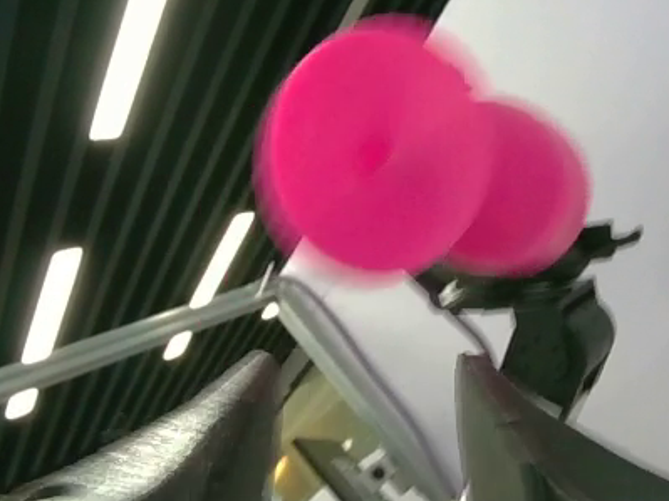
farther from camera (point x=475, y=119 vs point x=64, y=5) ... Point x=64, y=5.
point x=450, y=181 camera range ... 7 in.
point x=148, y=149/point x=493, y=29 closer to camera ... Point x=493, y=29.
